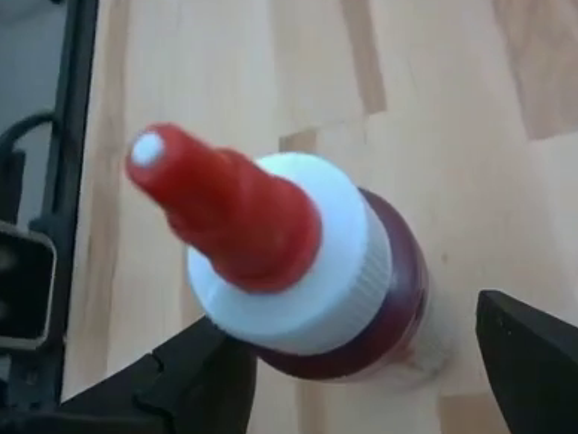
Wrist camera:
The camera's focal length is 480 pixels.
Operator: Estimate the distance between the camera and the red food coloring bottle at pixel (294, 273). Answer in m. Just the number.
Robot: 0.065
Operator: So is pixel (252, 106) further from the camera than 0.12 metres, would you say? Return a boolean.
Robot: true
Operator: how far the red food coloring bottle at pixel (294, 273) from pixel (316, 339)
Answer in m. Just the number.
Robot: 0.011
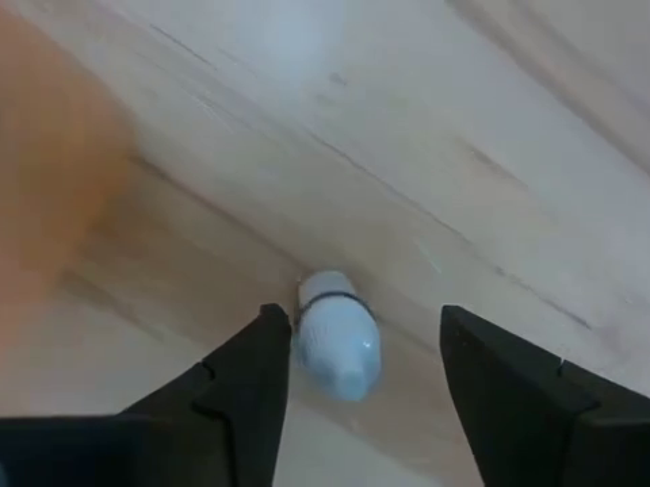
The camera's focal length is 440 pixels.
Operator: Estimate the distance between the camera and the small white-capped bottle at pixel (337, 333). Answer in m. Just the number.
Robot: 0.093
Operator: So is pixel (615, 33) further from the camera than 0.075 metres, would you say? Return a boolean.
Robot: true
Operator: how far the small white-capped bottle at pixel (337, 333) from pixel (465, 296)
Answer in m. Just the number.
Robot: 0.052
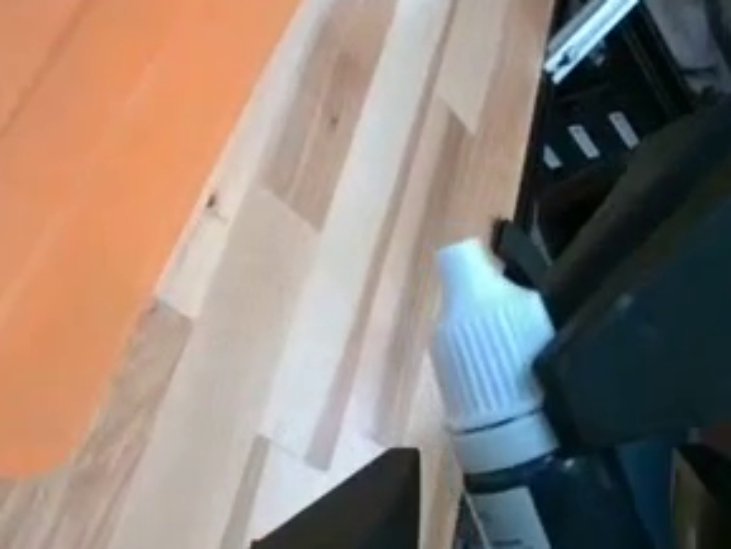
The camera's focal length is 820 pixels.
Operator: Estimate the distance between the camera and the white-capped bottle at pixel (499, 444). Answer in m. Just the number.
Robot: 0.084
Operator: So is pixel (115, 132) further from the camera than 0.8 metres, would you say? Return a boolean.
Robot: false
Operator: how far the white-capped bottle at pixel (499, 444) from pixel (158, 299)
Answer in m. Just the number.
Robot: 0.247
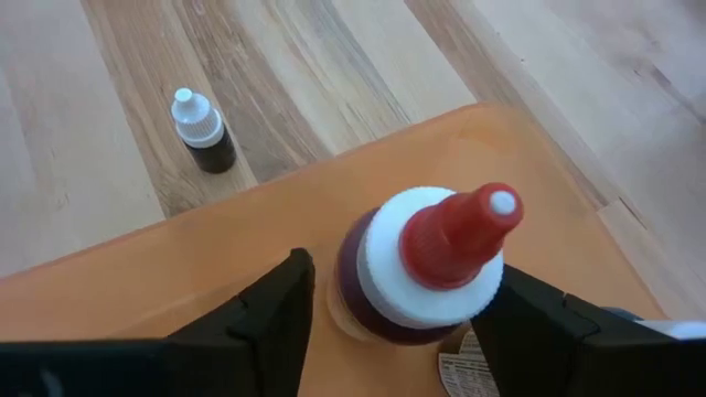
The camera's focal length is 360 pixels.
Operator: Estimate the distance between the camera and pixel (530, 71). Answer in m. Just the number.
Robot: 0.220
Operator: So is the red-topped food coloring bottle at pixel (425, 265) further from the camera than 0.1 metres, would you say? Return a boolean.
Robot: false
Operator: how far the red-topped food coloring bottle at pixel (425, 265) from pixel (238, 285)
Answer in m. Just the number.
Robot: 0.116
